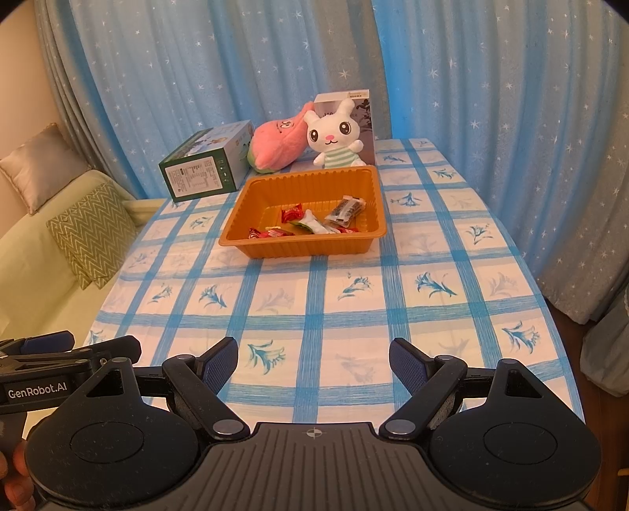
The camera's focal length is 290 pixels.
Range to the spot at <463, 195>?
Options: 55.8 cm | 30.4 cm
55.8 cm
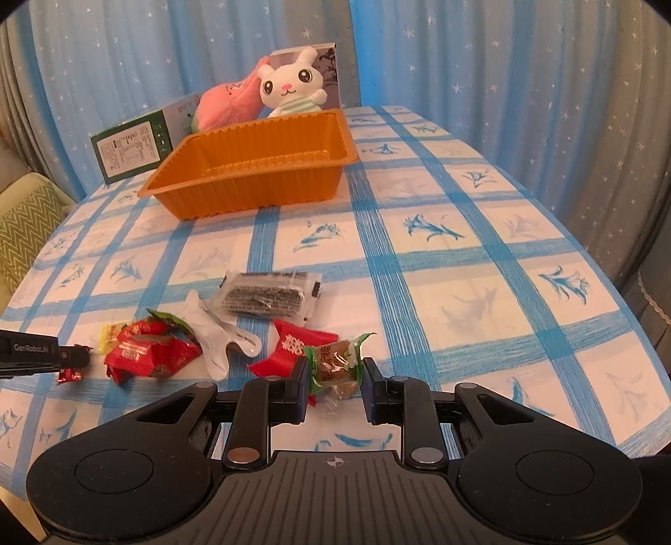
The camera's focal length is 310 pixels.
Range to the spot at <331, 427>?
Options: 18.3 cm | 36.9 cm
18.3 cm
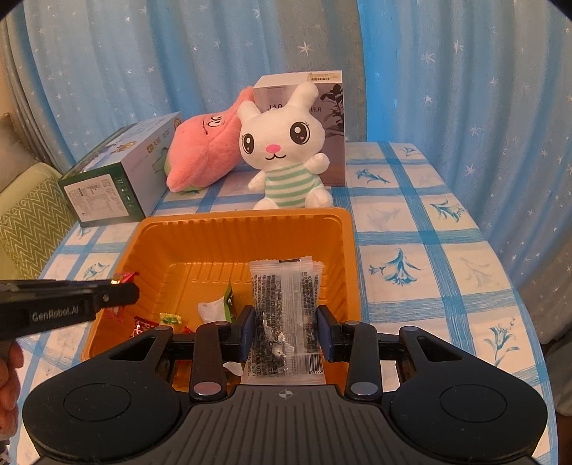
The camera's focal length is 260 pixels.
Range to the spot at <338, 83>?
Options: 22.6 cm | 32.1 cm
32.1 cm
